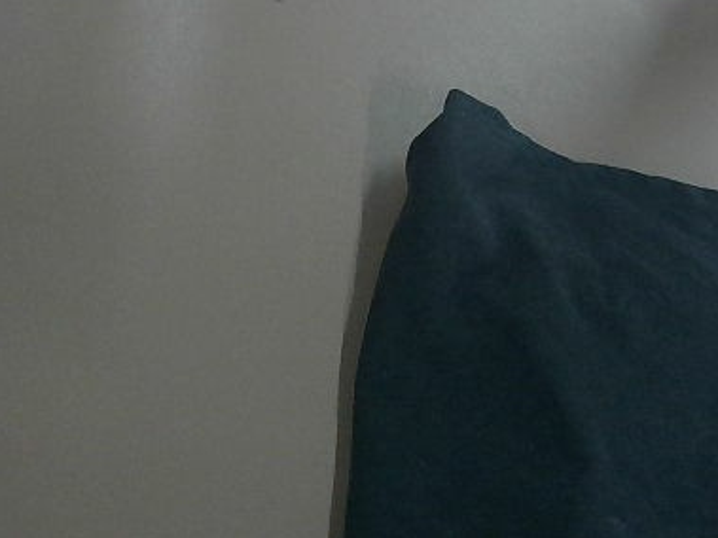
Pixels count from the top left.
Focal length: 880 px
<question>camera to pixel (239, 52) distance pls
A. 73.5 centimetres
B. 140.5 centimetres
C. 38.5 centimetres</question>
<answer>C</answer>
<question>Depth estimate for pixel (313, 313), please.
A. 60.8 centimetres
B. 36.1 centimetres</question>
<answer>B</answer>
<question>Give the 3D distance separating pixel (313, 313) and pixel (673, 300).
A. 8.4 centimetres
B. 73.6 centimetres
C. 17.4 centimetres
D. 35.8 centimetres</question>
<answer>C</answer>
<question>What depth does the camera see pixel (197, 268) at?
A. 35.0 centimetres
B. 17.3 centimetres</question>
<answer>A</answer>
